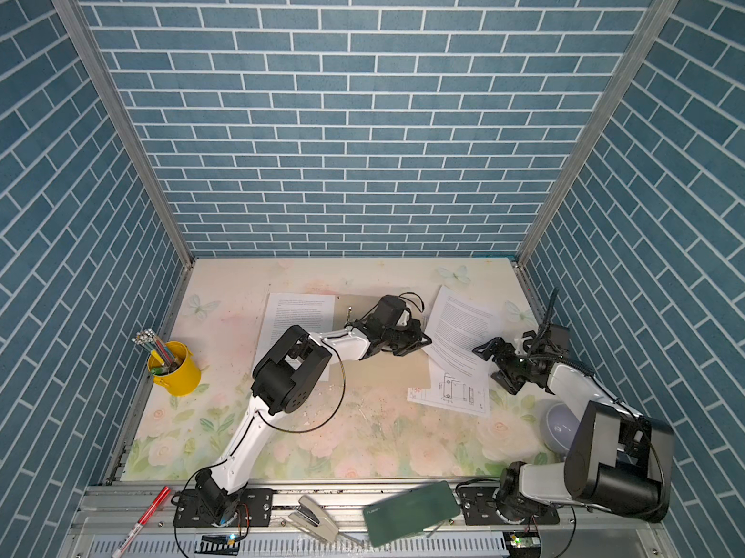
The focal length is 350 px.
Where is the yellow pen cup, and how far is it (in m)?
(172, 365), 0.826 m
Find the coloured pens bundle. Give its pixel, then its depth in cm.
(148, 338), 82.8 cm
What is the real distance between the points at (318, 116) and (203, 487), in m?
0.875
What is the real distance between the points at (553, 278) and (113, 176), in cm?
128.4
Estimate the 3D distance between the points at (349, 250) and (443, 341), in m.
0.465
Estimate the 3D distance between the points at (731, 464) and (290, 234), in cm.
114.6
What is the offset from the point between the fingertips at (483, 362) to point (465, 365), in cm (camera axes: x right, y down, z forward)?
-2.6, 2.2, 5.7
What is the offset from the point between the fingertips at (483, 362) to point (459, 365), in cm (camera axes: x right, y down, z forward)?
-4.2, 2.2, 5.7
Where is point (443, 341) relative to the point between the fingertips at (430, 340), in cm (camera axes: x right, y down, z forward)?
5.3, 1.3, 6.0
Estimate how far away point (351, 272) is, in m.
1.206
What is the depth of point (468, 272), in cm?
122.4
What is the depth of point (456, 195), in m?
1.086
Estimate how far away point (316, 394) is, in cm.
92.2
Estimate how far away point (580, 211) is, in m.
0.983
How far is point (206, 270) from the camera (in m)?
1.219
